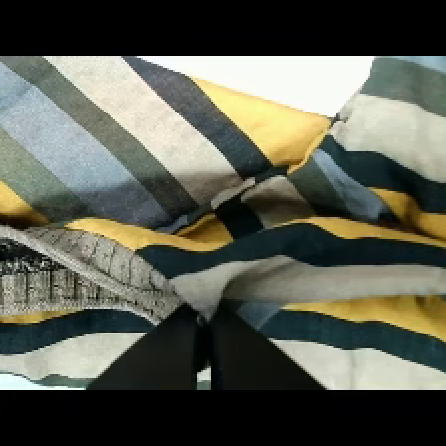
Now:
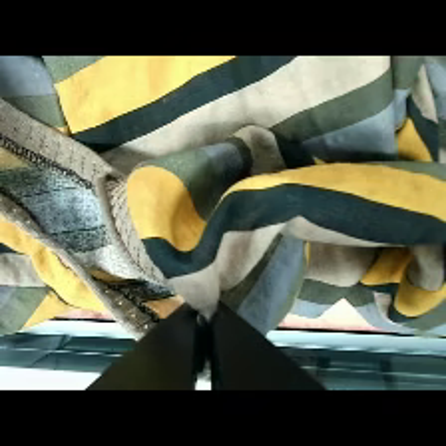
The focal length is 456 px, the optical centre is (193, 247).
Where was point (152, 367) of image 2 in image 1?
on the gripper
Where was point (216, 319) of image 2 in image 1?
on the gripper
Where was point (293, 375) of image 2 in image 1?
on the gripper
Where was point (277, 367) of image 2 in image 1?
on the gripper
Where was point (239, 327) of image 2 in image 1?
on the gripper
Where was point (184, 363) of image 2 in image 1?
on the gripper
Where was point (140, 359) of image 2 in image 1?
on the gripper
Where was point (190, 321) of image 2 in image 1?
on the gripper
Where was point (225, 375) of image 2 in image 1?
on the gripper
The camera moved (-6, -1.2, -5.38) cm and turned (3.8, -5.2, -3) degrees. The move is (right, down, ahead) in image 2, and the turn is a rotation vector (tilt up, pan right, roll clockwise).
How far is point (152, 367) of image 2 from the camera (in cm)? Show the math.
Match in image 1: it moves with the camera, so can't triangulate
Depth by eye ≈ 10.7 cm
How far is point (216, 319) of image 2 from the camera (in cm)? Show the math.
Match in image 1: it moves with the camera, so can't triangulate
Depth by eye ≈ 14.2 cm
